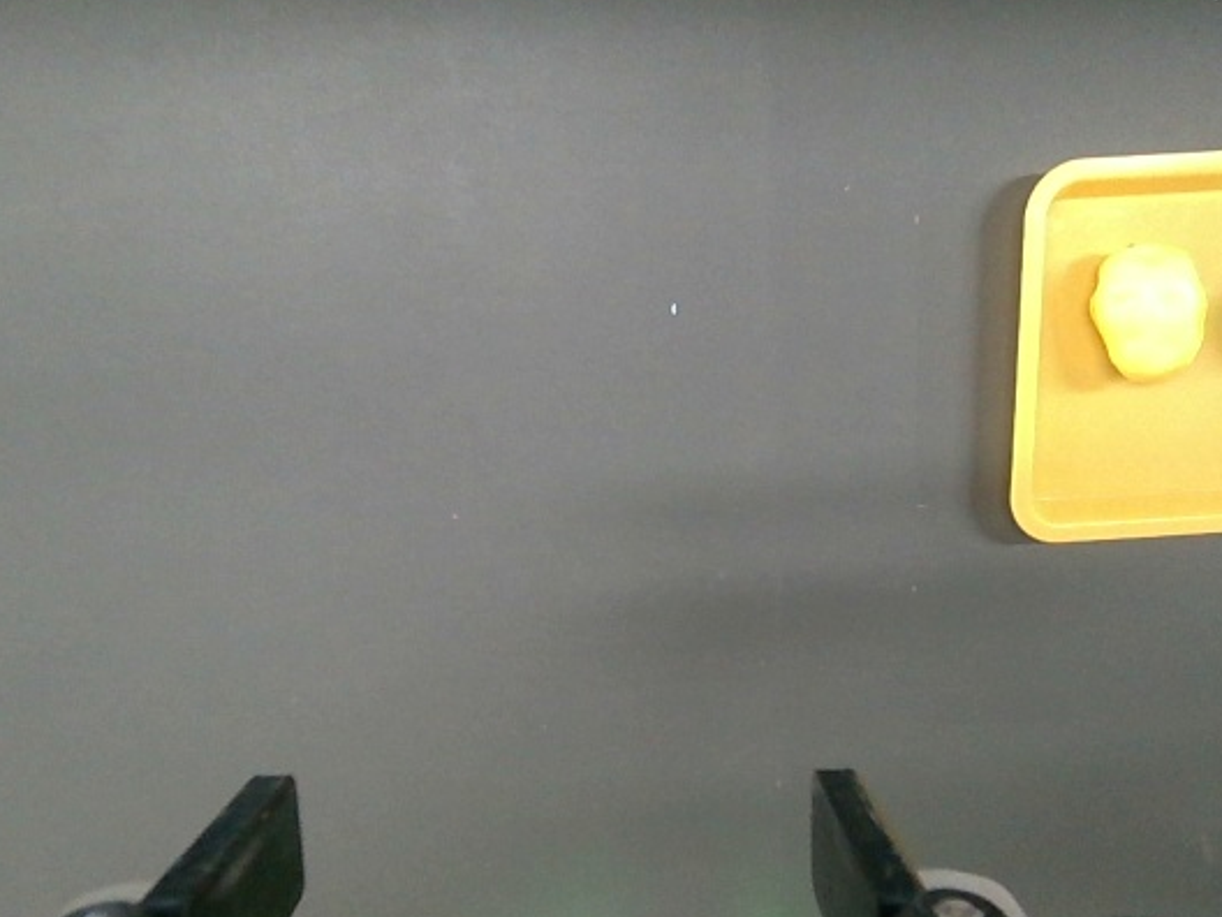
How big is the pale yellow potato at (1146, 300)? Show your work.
Actual span ≈ 9.0 cm
Edge pixels: (1124, 248), (1176, 371)
Span in the image = √((1176 - 1124)² + (371 - 248)²) = 134 px
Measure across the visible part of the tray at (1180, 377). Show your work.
Actual span ≈ 26.4 cm
Edge pixels: (1180, 156), (1180, 533)
Span in the image = 533 - 156 = 377 px
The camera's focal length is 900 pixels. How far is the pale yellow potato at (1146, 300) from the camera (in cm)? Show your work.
Depth = focal length · actual span / span in the image = 900 · 9.0 / 134 = 60.4 cm
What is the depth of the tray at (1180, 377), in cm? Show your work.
Depth = focal length · actual span / span in the image = 900 · 26.4 / 377 = 63.0 cm
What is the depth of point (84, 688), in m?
0.696
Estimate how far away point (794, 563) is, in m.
0.679
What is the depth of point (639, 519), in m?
0.669
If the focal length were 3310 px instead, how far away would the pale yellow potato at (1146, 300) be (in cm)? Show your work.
Depth = focal length · actual span / span in the image = 3310 · 9.0 / 134 = 222.3 cm
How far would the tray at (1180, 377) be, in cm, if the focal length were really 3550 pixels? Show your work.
Depth = focal length · actual span / span in the image = 3550 · 26.4 / 377 = 248.6 cm
